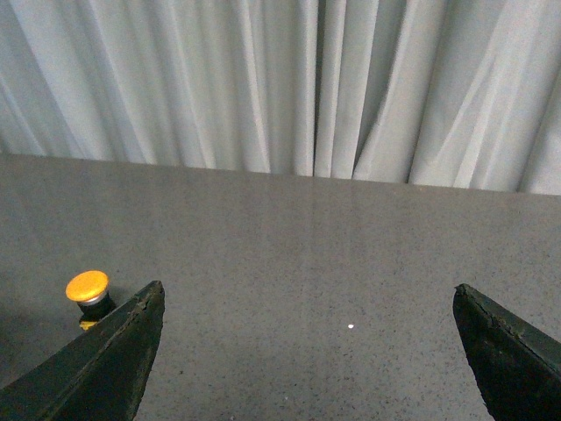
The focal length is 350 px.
How far across, left or right, is the yellow button at column 88, row 285 from the jaws? Use inches.
=> Roughly 7.7 inches left.
How far does the TCP still need to travel forward to reach the level of the yellow button at column 88, row 285? Use inches.
=> Close to 7.1 inches.
